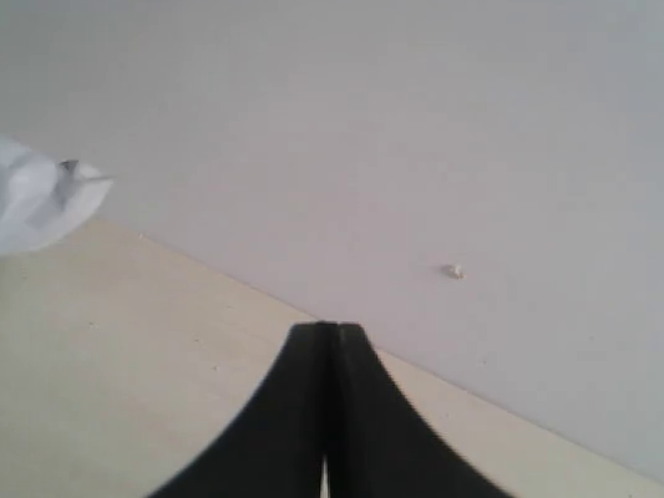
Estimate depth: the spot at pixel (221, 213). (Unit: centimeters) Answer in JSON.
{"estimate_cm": 70}

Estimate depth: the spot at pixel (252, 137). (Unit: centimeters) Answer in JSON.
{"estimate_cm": 66}

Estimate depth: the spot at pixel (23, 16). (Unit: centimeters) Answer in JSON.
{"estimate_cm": 64}

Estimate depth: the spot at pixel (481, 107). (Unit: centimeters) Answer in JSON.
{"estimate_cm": 62}

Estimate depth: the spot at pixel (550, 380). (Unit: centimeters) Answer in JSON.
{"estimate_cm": 74}

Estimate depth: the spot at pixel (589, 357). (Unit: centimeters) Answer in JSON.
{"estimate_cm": 72}

